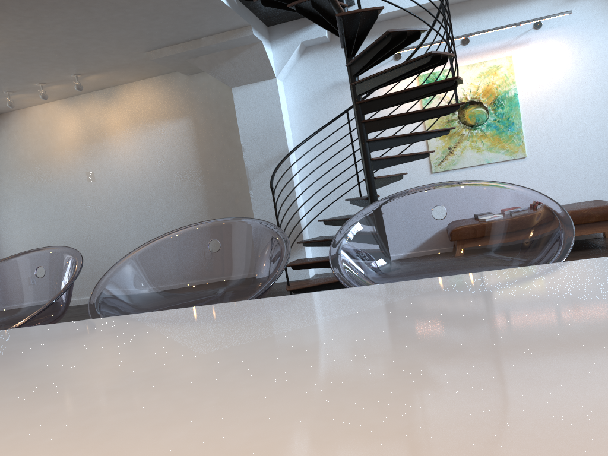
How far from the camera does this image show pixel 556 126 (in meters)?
6.13

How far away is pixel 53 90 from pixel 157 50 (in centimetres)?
194

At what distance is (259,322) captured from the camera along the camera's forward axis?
2.65 ft

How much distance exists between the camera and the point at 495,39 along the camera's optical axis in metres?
6.19

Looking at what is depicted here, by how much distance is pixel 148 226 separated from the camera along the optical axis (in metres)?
7.46

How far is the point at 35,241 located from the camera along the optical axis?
792 centimetres

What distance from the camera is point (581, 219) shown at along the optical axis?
5.32 meters

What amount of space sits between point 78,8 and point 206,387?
16.2 ft

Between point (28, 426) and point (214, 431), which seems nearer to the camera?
point (214, 431)

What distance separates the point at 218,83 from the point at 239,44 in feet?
3.26

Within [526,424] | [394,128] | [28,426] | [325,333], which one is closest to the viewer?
[526,424]

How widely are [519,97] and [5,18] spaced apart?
17.7 feet

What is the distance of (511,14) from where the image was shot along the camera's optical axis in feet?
20.1

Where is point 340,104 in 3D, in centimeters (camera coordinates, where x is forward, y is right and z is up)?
(668, 46, 156)

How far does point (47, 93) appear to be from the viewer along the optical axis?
7152 mm

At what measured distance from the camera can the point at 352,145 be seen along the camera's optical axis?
20.2 ft

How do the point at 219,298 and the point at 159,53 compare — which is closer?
the point at 219,298

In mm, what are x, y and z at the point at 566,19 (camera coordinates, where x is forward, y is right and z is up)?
(5995, 2991, 2376)

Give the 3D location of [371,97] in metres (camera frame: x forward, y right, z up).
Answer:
(6.58, 0.84, 1.64)

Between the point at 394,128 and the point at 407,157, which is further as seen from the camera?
the point at 394,128

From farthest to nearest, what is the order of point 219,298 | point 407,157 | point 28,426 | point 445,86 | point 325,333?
1. point 407,157
2. point 445,86
3. point 219,298
4. point 325,333
5. point 28,426

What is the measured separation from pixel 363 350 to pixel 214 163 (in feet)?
22.2

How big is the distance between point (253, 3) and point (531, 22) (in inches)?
122
